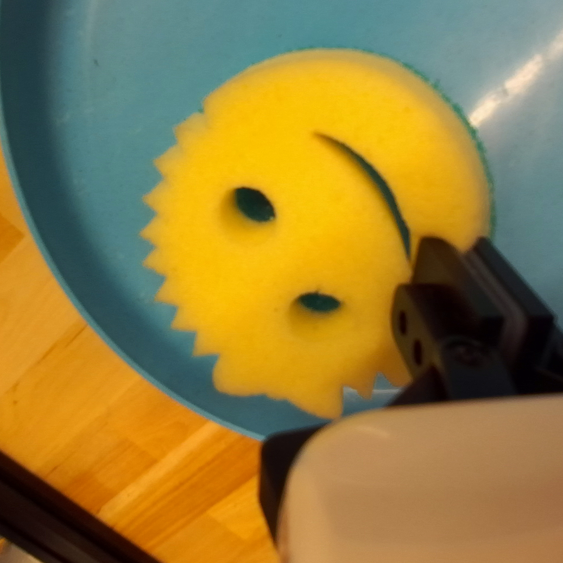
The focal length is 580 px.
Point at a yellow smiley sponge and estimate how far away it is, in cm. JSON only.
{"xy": [323, 133], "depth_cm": 14.4}
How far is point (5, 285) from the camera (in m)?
0.222
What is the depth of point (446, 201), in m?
0.143
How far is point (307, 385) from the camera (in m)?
0.174
